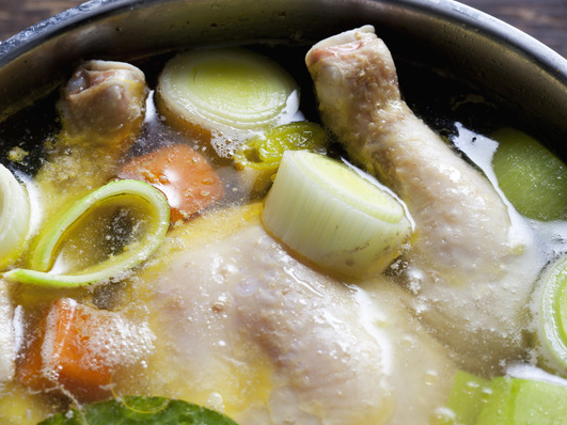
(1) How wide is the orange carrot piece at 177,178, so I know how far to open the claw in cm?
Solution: Best guess: 2.7 cm.
